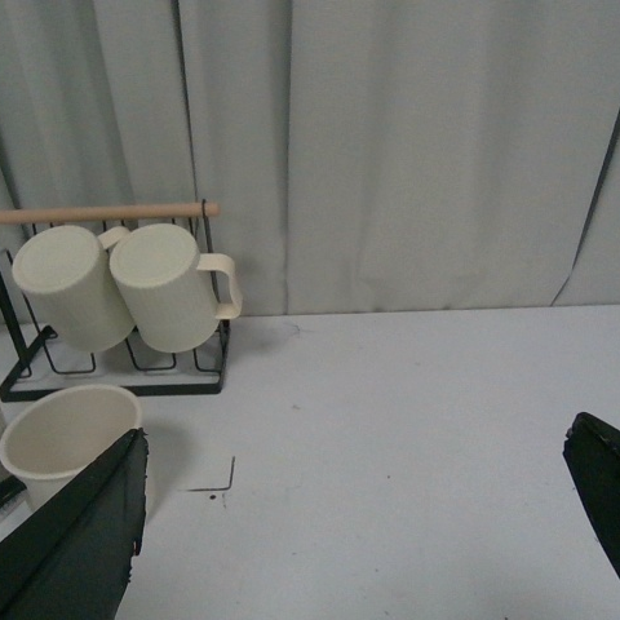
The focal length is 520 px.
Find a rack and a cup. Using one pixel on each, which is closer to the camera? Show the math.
Rack: pixel (165, 377), depth ≈ 54.1 cm
Cup: pixel (159, 270), depth ≈ 42.5 cm
Depths: 42.5 < 54.1
Answer: cup
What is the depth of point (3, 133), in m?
0.516
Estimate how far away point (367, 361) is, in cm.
57.1
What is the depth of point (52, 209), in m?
0.484
